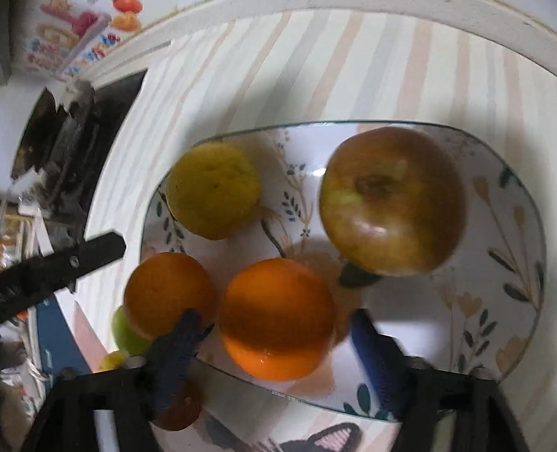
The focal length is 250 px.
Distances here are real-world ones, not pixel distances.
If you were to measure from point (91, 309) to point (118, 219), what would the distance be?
0.153 meters

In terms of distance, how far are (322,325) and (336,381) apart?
0.159 feet

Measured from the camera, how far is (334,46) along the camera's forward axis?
0.171m

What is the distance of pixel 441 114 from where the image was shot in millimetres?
129

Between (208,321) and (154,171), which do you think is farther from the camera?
(154,171)

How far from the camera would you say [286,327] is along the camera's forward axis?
0.098 m

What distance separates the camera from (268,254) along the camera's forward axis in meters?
0.160

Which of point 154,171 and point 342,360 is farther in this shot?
point 154,171

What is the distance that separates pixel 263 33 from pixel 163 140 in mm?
159

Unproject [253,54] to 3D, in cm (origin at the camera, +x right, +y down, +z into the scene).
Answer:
(-2.4, -17.2, 20.9)

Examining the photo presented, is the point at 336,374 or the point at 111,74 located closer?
the point at 336,374

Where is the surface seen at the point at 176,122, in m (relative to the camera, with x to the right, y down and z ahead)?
(-0.107, -0.113, 0.239)

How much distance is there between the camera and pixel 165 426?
0.134 meters

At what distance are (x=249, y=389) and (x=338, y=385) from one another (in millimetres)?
77

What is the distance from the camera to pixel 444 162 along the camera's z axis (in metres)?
0.077

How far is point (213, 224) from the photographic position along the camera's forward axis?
5.33 inches

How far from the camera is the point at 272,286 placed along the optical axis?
0.104m
